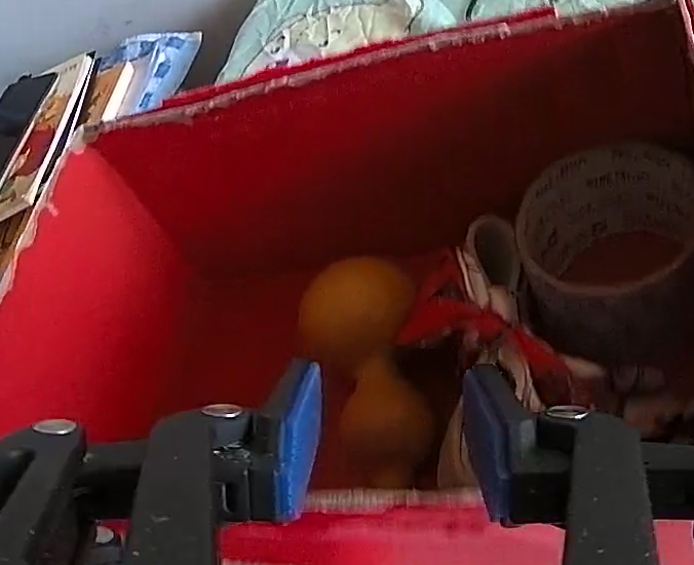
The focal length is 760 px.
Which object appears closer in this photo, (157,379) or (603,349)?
(603,349)

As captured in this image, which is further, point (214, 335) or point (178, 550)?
point (214, 335)

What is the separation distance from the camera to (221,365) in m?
0.420

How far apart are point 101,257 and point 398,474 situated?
0.184m

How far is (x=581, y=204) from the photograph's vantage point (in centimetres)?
34.2

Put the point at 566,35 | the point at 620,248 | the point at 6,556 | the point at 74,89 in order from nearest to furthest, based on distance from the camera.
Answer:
1. the point at 6,556
2. the point at 566,35
3. the point at 620,248
4. the point at 74,89

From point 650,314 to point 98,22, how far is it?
75.6 centimetres

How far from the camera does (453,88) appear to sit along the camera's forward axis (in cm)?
31.2

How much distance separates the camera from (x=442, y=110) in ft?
1.057

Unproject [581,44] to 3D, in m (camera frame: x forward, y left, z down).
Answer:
(0.282, -0.092, -0.093)

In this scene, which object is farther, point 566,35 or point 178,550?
point 566,35

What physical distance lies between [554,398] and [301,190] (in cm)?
16.9

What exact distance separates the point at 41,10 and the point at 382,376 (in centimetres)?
72.7

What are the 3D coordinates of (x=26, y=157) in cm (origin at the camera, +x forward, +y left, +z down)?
(62.8, 28.3, -10.3)

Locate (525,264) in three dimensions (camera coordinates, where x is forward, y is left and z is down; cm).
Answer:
(29.8, -7.0, -0.7)

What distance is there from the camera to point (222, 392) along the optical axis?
40.8 cm

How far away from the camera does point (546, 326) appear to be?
31.1cm

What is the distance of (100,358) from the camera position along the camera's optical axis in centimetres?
37.0

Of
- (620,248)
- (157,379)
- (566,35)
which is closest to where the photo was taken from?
(566,35)

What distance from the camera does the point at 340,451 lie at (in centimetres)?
35.4

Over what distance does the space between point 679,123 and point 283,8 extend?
43.5 cm

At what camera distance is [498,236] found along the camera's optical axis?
1.111 ft

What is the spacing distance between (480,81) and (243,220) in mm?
158
